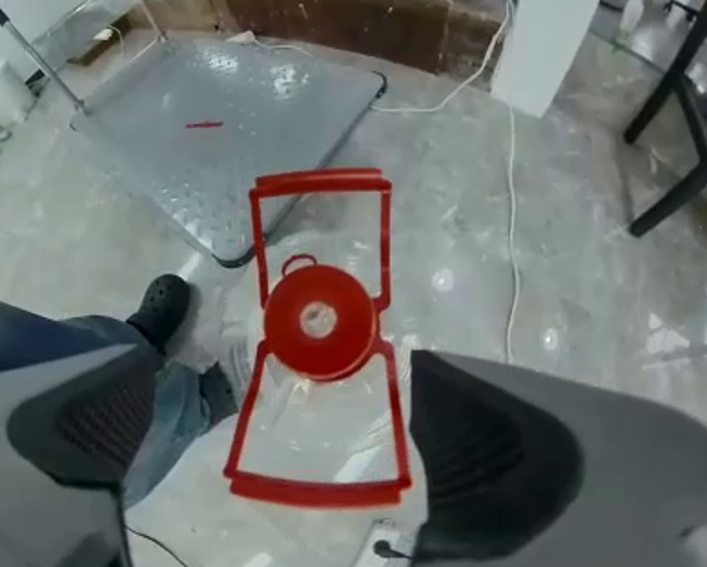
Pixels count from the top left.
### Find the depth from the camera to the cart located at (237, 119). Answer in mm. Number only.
578

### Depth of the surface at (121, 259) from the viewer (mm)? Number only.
666

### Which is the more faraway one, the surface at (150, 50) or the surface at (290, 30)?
surface at (290, 30)

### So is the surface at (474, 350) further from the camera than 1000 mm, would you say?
No.

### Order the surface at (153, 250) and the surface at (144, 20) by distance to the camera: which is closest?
surface at (153, 250)

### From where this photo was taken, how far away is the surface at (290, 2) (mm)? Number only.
742

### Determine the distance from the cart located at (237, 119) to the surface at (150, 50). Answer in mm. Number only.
753

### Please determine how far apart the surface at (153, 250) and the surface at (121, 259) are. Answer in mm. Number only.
130

